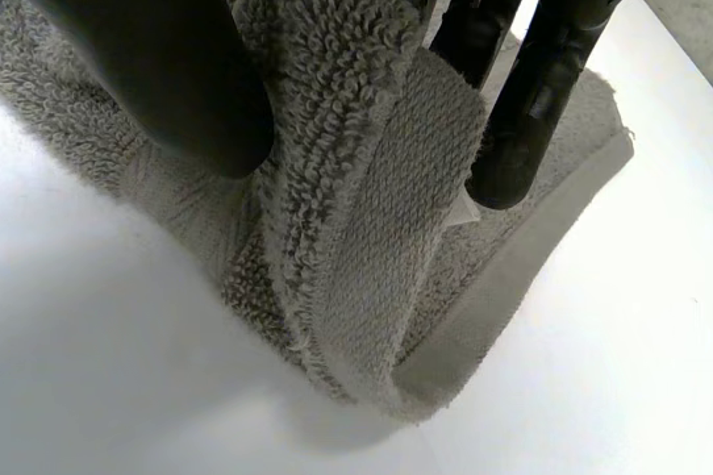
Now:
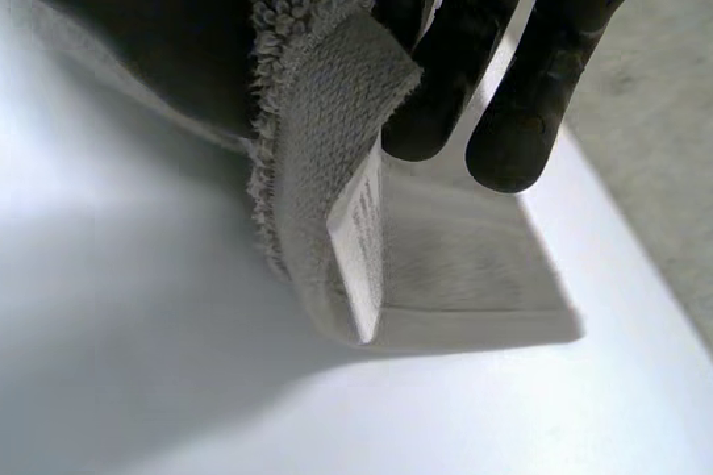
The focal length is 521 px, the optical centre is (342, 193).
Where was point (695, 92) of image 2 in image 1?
out of view
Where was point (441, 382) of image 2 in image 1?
[579, 255]
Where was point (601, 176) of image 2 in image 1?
[703, 67]
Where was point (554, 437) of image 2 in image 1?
[691, 309]
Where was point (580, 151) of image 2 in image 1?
[678, 43]
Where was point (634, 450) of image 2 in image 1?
out of view
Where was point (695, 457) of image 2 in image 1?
out of view
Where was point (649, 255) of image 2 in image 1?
out of view
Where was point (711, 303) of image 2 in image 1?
out of view
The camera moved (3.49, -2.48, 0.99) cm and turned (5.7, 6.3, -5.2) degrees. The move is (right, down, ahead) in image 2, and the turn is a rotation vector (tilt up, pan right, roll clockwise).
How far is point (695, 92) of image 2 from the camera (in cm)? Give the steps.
In image 1: out of view, so can't triangulate
Depth by eye ≈ 50.9 cm
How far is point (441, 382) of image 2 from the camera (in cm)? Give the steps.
In image 1: (579, 255)
Lens distortion: small
Corrected for the turn = (579, 255) rotated by (-5.7, -6.3, 5.2) degrees = (508, 323)
Disparity in x = 508 - 441 = 67 px
Pixels from centre = 508 - 342 = 166 px
Depth = (focal length * move right - pixels from centre * move ahead) / disparity = (521 * 3.49 - 166 * 0.99) / 67 = (1818.29 - 164.34) / 67 = 1653.95 / 67 = 24.7 cm
